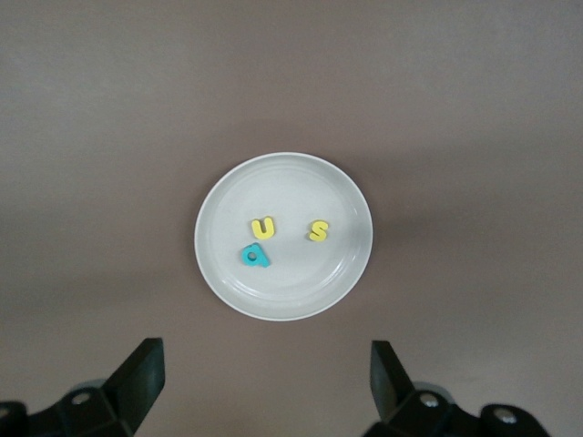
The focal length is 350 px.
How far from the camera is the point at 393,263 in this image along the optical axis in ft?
1.448

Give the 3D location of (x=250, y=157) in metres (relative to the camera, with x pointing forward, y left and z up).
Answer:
(0.387, 0.048, 0.068)

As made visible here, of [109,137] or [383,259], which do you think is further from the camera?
[383,259]

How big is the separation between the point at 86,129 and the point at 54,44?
0.270 feet

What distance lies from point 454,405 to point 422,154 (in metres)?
0.344

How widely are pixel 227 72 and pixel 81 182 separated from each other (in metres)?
0.195

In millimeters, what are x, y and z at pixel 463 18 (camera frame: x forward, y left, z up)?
(370, -179, 213)

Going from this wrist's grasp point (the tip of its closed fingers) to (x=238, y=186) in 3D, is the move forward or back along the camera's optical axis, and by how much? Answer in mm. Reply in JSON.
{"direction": "forward", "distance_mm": 221}

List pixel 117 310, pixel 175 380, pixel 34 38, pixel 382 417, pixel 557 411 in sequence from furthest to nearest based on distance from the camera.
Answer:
pixel 557 411
pixel 175 380
pixel 117 310
pixel 34 38
pixel 382 417

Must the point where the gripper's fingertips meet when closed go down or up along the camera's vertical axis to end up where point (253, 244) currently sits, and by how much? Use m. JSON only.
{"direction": "up", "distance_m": 0.032}

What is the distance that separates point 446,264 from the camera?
450 millimetres

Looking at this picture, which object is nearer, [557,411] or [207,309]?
[207,309]

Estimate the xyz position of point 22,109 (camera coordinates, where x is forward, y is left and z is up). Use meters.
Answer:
(0.351, 0.273, 0.111)

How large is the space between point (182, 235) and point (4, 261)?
0.654 ft

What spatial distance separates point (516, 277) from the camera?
0.466m

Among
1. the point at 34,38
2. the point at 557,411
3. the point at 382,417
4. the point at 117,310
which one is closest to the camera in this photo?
the point at 382,417

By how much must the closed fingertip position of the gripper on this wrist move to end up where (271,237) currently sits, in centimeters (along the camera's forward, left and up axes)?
(24.6, 1.4, 4.0)

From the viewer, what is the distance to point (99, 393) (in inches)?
4.38

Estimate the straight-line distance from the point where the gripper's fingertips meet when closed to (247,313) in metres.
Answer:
0.259

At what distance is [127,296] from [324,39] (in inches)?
14.37

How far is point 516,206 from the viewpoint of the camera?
437 millimetres

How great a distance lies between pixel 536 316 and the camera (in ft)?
1.598

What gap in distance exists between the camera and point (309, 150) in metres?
0.392

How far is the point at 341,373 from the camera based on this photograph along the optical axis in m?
0.480

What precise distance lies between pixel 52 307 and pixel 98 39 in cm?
30.3

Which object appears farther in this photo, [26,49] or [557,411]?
[557,411]

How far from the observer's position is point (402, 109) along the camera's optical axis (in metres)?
0.390
